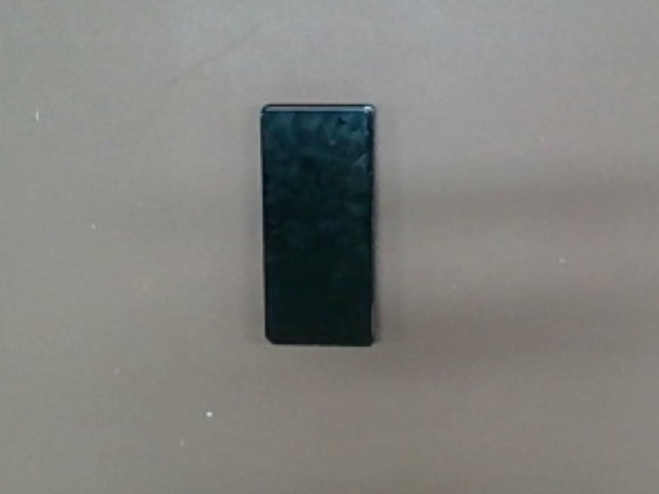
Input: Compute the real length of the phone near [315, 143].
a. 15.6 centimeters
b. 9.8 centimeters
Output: a
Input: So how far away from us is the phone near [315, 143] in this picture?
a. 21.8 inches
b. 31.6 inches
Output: a
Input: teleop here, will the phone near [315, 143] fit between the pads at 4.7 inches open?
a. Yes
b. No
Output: a
